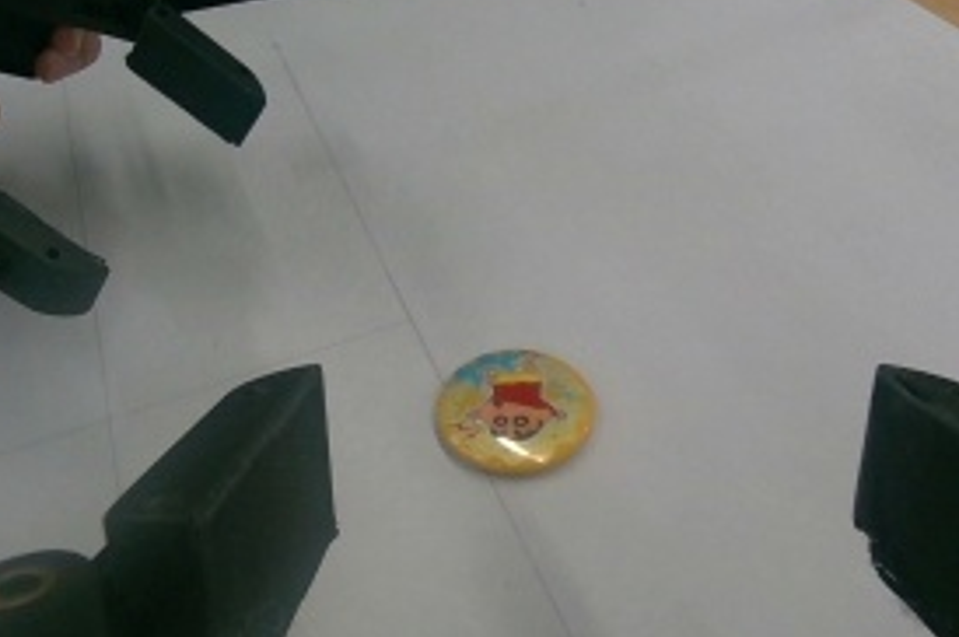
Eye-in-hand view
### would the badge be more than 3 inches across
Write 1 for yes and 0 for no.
0

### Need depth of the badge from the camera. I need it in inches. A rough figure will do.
8 inches

